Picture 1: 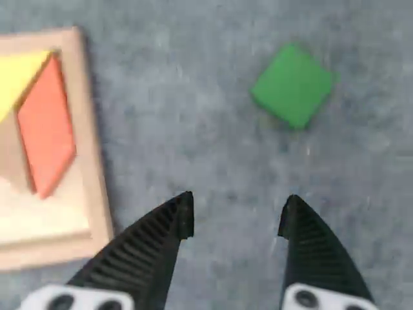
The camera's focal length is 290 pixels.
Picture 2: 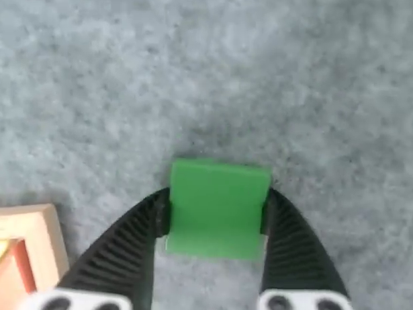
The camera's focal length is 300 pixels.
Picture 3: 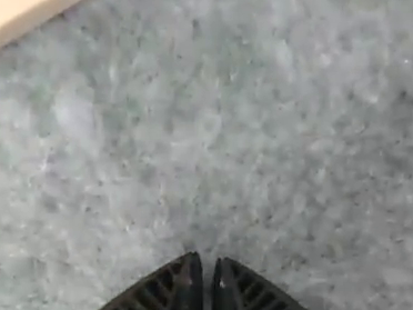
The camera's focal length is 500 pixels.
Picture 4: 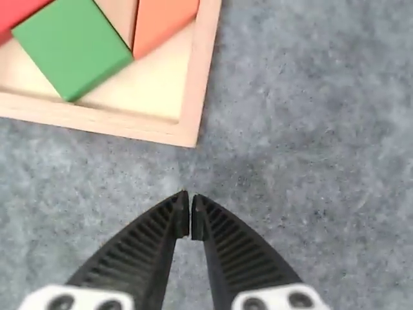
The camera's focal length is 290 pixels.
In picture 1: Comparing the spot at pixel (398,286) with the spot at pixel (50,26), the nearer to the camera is the spot at pixel (50,26).
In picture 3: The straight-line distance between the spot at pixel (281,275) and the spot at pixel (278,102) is 4.3 centimetres.
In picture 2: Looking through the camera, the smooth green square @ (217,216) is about 10.7 centimetres away.
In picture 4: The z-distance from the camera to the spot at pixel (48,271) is 14.2 centimetres.
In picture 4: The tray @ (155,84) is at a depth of 13.7 centimetres.
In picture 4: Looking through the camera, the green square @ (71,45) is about 12.3 centimetres away.
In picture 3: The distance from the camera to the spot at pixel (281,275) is 12.1 centimetres.
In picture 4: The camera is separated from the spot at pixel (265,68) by 14.4 centimetres.
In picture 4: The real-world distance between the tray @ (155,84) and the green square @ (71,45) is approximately 3.8 centimetres.
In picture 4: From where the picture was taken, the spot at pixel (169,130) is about 13.4 centimetres away.
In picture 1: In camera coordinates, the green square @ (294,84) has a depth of 16.0 centimetres.
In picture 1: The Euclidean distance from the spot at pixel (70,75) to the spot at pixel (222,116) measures 8.5 centimetres.
